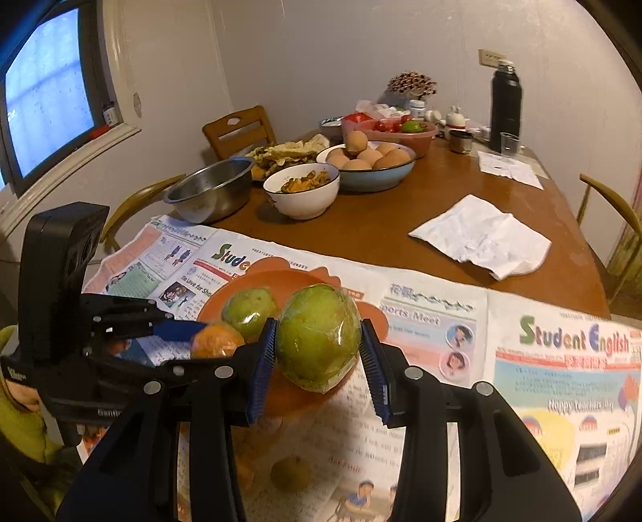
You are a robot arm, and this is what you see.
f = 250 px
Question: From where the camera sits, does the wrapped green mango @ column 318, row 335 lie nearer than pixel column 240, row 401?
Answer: nope

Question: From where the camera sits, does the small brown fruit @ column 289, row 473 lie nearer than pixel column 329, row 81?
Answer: yep

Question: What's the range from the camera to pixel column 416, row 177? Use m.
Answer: 0.426 meters

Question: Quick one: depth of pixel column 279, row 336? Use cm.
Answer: 10.6 centimeters

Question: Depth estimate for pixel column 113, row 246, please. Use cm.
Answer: 76.7 centimeters

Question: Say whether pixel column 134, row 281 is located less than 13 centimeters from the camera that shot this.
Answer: nope

